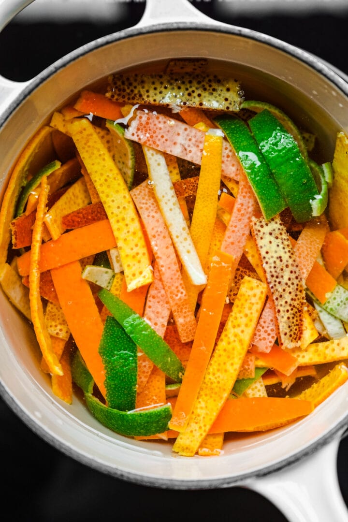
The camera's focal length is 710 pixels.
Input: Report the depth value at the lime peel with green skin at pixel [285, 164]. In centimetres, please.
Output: Close to 32.2 centimetres.
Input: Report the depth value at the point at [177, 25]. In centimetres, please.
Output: Close to 28.4 centimetres.
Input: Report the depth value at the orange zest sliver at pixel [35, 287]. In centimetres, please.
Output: Close to 32.3 centimetres.
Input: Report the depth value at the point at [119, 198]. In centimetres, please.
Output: Close to 32.7 centimetres.
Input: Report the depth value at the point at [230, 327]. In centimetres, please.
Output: Close to 32.5 centimetres.
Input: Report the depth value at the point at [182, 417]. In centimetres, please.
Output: Close to 32.5 centimetres.
